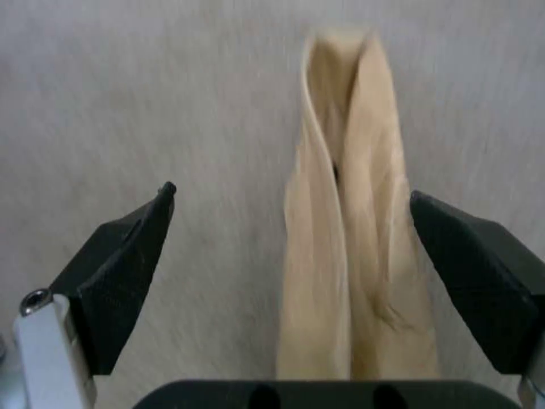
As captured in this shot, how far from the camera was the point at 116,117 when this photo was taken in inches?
7.09

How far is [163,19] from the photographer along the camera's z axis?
21.5 centimetres

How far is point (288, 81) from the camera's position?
0.20 meters

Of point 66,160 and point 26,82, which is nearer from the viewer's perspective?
point 66,160

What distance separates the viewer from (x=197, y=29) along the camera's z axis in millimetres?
210

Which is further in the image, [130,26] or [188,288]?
[130,26]

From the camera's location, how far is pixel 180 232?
0.587 ft

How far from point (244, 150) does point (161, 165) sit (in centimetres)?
5.6

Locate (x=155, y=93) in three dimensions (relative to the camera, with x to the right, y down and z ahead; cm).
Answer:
(-8.0, -5.7, 18.8)

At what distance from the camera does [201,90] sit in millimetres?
197

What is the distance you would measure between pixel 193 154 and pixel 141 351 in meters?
0.10

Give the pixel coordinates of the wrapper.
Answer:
[352,256]

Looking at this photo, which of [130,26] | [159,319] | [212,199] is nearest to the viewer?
[159,319]

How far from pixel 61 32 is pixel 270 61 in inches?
6.45

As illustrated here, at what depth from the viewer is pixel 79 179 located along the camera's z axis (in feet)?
0.54

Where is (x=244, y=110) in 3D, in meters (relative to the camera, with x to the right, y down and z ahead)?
(-0.021, -0.052, 0.203)

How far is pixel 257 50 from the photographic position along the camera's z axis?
0.21m

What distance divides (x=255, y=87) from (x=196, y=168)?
0.06 metres
